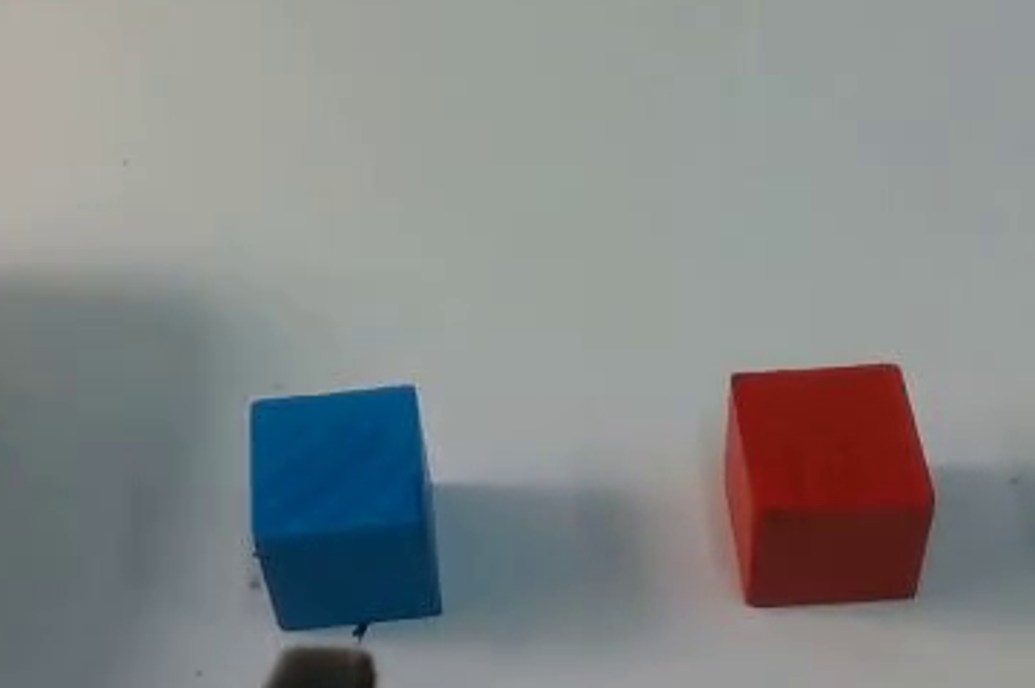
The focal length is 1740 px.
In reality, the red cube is 5.9 cm wide.
